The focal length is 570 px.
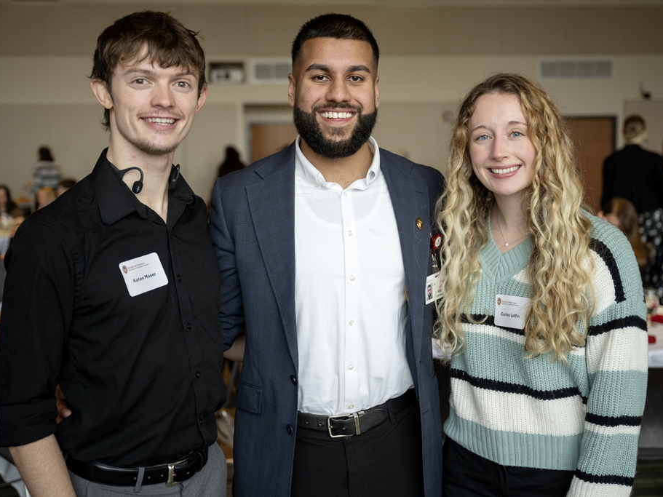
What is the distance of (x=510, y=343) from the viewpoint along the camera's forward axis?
1.57 meters

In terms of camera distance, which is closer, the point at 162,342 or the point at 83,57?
the point at 162,342

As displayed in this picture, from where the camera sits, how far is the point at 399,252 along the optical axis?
1.74m

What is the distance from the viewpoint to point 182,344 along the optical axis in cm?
136

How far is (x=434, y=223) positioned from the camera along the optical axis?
6.03ft

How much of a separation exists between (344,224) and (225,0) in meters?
8.67

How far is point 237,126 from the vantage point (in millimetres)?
9422

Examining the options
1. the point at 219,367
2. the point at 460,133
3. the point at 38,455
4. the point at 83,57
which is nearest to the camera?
the point at 38,455

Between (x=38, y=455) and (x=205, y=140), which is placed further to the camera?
(x=205, y=140)

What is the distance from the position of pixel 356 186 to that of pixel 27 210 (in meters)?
8.25

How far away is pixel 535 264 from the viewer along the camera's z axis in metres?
1.56

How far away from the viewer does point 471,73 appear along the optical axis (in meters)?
9.70

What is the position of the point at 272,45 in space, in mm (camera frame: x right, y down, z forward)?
(-966, -3325, 9369)

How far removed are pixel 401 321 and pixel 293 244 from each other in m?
0.40

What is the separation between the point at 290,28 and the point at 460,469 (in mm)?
8863

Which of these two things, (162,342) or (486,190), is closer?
(162,342)

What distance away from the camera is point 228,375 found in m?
4.45

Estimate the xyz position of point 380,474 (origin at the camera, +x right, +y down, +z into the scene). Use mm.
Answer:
(143, 652, 1659)

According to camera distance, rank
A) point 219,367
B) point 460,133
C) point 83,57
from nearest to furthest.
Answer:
point 219,367 < point 460,133 < point 83,57

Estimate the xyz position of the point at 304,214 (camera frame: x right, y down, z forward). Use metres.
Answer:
(-0.08, -0.10, 1.74)

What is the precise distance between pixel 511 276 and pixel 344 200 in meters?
0.53

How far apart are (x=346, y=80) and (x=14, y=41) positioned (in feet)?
31.0

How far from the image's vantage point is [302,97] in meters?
1.77
